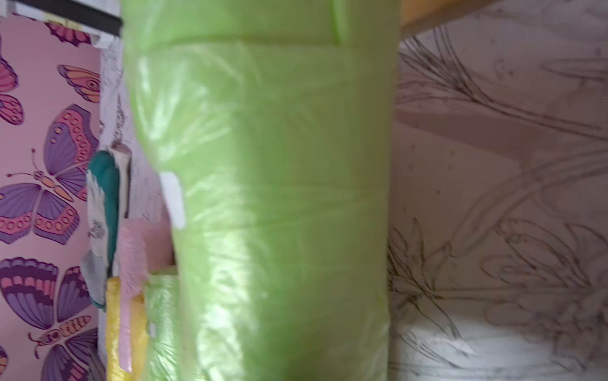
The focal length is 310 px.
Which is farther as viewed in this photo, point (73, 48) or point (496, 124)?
point (73, 48)

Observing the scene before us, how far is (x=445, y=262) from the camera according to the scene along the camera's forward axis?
0.126m

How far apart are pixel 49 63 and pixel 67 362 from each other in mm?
561

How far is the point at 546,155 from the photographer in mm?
106

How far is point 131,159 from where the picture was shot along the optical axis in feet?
1.457

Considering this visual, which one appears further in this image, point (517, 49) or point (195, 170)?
point (517, 49)

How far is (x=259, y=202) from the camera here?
0.049 m

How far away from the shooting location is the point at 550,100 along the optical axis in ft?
0.348

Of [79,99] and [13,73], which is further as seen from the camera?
[79,99]

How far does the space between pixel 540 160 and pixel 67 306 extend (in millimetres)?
790

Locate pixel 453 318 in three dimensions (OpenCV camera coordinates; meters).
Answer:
(0.059, 0.047, 0.123)

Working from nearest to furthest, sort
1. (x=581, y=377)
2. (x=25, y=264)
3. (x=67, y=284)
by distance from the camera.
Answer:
(x=581, y=377) < (x=25, y=264) < (x=67, y=284)

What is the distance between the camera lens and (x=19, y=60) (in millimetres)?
575

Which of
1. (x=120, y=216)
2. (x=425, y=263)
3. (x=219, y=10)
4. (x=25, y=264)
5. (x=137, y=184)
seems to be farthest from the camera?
(x=25, y=264)

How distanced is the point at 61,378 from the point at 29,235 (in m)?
0.280

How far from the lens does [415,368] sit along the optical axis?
132 millimetres

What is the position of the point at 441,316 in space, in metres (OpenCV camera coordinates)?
(0.055, 0.048, 0.126)

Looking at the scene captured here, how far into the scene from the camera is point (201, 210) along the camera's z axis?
5.0 centimetres

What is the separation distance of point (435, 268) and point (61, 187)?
72.7 cm

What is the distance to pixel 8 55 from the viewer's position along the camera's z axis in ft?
1.850

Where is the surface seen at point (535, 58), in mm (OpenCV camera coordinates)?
(77, -40, 110)

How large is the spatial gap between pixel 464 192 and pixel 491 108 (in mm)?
29

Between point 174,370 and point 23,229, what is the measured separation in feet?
1.850
